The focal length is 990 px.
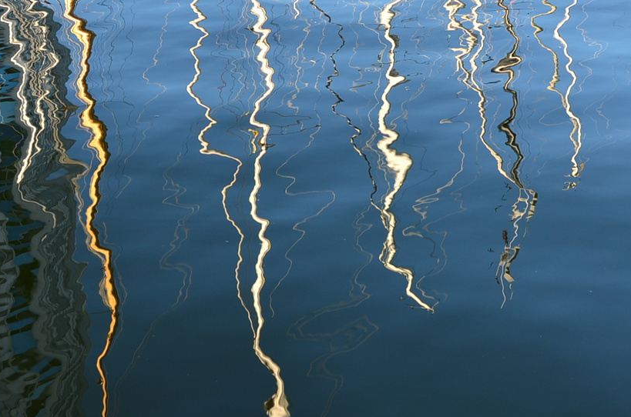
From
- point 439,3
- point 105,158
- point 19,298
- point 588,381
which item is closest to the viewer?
point 588,381

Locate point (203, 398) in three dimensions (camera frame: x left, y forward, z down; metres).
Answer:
(0.37, 3.35, 0.63)

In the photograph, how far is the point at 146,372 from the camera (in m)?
3.50

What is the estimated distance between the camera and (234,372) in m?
3.47

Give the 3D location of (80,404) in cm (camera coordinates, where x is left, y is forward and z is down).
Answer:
(78, 336, 65)

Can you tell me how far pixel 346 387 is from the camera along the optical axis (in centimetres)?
338

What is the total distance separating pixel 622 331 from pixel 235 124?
2.62 metres

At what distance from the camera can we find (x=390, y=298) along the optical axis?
386 cm

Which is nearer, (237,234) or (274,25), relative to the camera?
(237,234)

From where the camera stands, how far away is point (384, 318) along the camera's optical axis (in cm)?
375

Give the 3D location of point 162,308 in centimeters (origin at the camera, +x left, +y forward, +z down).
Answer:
(59, 387, 38)

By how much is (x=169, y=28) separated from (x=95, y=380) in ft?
13.3

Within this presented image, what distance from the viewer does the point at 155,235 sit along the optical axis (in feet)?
14.4

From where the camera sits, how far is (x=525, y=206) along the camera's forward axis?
4486 millimetres

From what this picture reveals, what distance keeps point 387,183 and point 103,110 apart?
74.6 inches

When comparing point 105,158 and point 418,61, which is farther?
point 418,61

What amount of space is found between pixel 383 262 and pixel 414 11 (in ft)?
11.7

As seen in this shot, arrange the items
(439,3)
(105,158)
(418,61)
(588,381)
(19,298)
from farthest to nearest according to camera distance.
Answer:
(439,3) → (418,61) → (105,158) → (19,298) → (588,381)

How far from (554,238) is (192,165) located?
6.14 feet

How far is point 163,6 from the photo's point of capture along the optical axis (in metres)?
7.53

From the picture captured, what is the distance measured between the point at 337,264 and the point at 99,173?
1.51m

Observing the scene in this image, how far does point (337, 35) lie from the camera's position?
676 centimetres

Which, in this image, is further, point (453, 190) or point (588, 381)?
point (453, 190)
